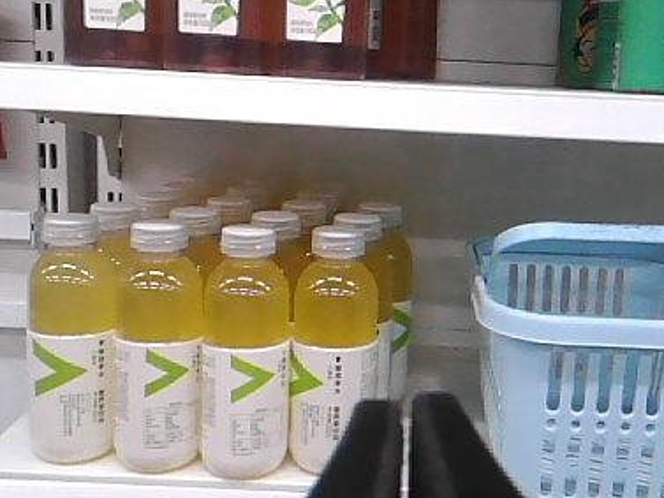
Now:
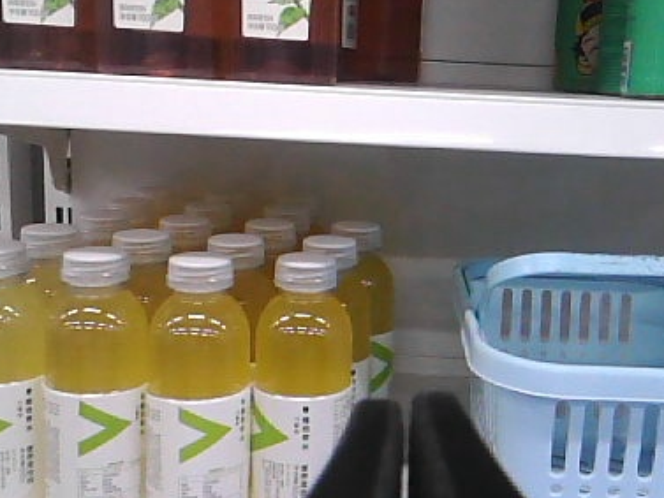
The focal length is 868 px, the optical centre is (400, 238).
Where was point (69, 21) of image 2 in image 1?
[140, 26]
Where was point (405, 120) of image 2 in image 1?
[425, 110]
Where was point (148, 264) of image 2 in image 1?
[201, 236]
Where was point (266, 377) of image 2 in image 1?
[304, 332]
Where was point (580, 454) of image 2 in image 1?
[572, 394]
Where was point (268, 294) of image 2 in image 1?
[305, 261]
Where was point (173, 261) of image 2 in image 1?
[225, 231]
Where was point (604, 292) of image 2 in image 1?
[601, 267]
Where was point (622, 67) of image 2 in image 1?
[613, 66]
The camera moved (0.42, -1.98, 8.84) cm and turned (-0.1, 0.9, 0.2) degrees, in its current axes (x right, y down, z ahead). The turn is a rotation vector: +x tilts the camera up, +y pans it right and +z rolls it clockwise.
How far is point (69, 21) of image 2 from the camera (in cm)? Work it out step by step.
Match in image 1: (140, 26)
Lens distortion: small
Corrected for the turn = (140, 26) rotated by (0.1, -0.9, -0.2) degrees = (124, 24)
Parallax in x = 124 - 69 = 55 px
Pixels from centre = 124 - 400 = -276 px
Depth = (focal length * move right - pixels from centre * move ahead) / parallax = (868 * 0.42 - (-276) * 8.84) / 55 = (364.56 - (-2439.84)) / 55 = 2804.4 / 55 = 51.0 cm
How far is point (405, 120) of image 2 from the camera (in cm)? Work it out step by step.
Match in image 1: (425, 110)
Lens distortion: small
Corrected for the turn = (425, 110) rotated by (0.1, -0.9, -0.2) degrees = (411, 108)
Parallax in y = 108 - 120 = -12 px
Pixels from centre = 108 - 238 = -130 px
Depth = (focal length * move down - pixels from centre * move ahead) / parallax = (868 * (-1.98) - (-130) * 8.84) / (-12) = (-1718.64 - (-1149.2)) / (-12) = -569.44 / (-12) = 47.5 cm
